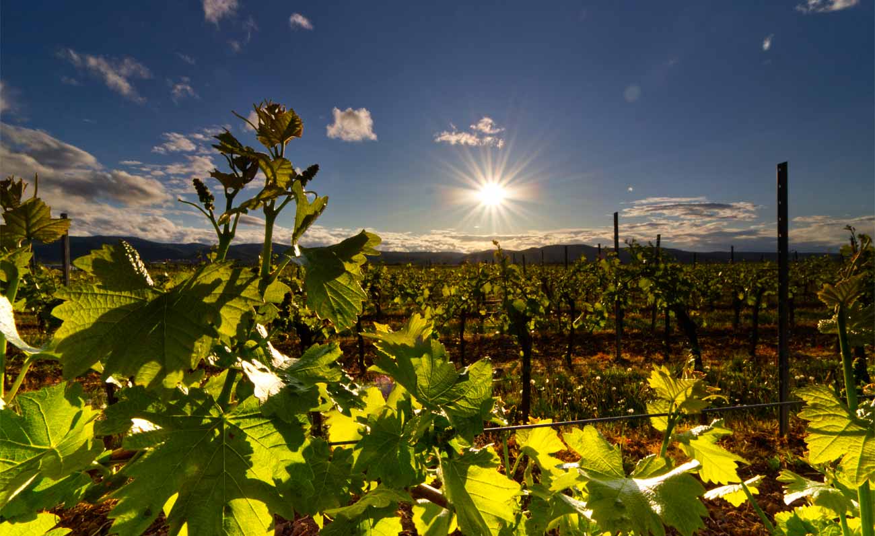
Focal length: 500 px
Question: camera to the point at [211, 277] distance pls
Answer in cm. Tell me briefly.
Answer: 79 cm or so.

Question: Of the wooden post near [782, 302] and the point at [5, 236], which lies nearer to the camera? Tell me briefly.
Answer: Going with the point at [5, 236].

Question: Is the point at [334, 262] in excess of 200 cm from the lens? (yes/no)
Answer: no

Question: In this picture, how far from the camera is the point at [274, 440]? Answer in cm. Tell me briefly.
Answer: Maybe 84 cm.

